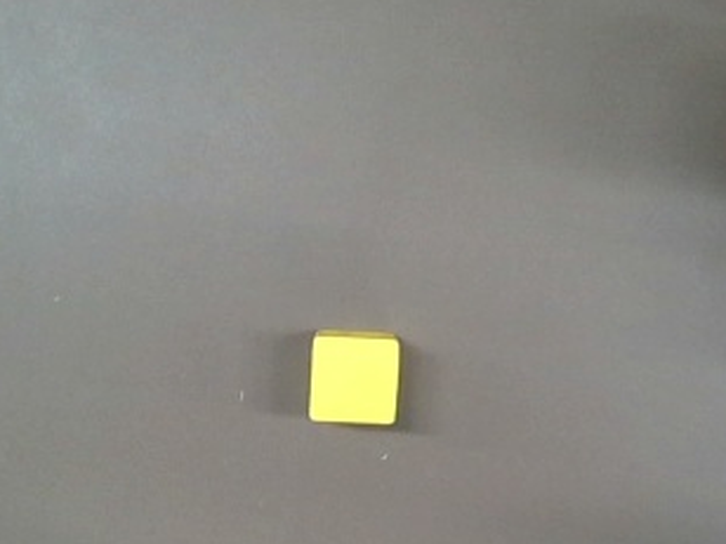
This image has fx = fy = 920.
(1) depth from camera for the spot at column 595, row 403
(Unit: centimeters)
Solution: 56.8 centimeters.
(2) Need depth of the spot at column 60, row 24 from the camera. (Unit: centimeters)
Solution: 57.0 centimeters.
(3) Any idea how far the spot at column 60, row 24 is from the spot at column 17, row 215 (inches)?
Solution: 4.7 inches.
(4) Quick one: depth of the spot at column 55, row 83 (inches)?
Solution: 22.5 inches.
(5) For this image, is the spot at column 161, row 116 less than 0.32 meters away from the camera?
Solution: No.
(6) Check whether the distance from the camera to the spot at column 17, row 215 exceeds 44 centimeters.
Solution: Yes.
